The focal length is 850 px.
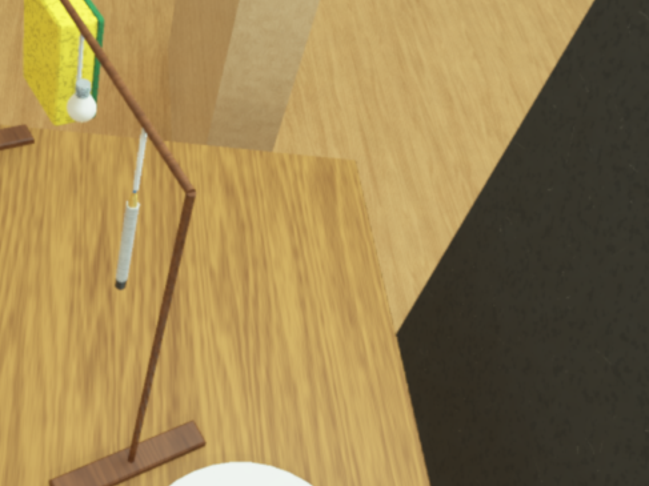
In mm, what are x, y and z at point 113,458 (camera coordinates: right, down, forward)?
(-213, 219, 856)

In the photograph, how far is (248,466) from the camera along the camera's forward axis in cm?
88.6

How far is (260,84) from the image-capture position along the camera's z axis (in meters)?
1.549

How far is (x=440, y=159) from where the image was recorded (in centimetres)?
244.3

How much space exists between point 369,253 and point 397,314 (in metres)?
0.889

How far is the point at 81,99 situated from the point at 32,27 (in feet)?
0.338

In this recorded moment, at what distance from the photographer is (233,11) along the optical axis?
1.450 meters

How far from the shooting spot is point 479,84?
107.83 inches

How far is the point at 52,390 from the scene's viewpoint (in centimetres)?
89.8

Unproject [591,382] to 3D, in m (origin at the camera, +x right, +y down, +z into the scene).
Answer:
(0.333, 0.175, 1.064)

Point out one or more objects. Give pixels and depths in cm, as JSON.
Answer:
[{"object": "bulb", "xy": [81, 103], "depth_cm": 69.2}, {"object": "sponge", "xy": [57, 43], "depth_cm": 70.3}, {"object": "pen", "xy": [127, 241], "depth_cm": 68.9}]

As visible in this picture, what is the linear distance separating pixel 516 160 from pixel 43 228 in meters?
0.685

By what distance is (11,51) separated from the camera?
2.247m

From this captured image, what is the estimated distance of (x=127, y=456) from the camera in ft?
2.826
